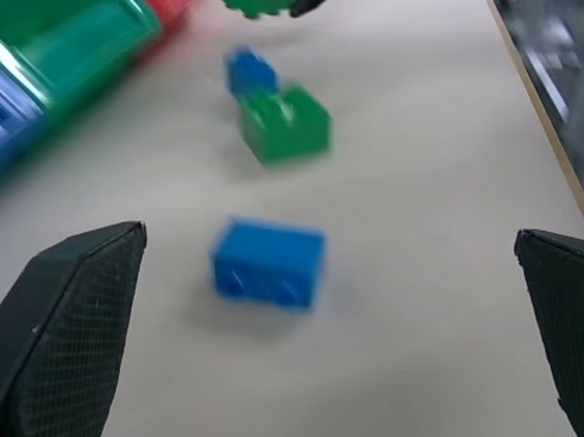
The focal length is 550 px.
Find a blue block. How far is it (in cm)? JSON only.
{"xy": [263, 263], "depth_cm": 16.2}
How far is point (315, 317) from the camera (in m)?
0.16
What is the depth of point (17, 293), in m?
0.07
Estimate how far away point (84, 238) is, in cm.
8.5
